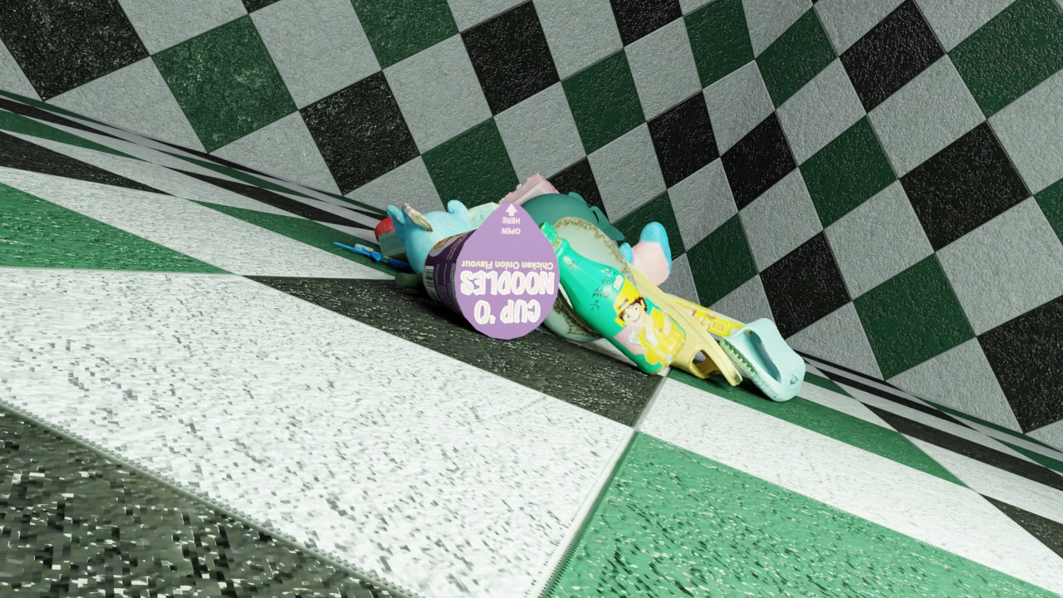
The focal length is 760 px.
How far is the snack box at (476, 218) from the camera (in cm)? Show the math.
Opposite edges: (375, 234), (497, 207)
Physical size parallel to the image plane ≈ 19.7 cm
Size in pixels = sqrt((497 - 375)^2 + (234 - 207)^2) = 125 px
Depth = focal length * physical size / size in pixels = 760 * 19.7 / 125 = 119.8 cm
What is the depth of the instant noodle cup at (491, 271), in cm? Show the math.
Opposite edges: (433, 300), (543, 235)
Physical size parallel to the image plane ≈ 13.6 cm
Size in pixels = sqrt((543 - 433)^2 + (300 - 235)^2) = 128 px
Depth = focal length * physical size / size in pixels = 760 * 13.6 / 128 = 80.8 cm
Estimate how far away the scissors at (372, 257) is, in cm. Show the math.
Opposite edges: (334, 241), (407, 270)
Physical size parallel to the image plane ≈ 11.4 cm
Size in pixels = sqrt((407 - 334)^2 + (270 - 241)^2) = 79 px
Depth = focal length * physical size / size in pixels = 760 * 11.4 / 79 = 109.7 cm
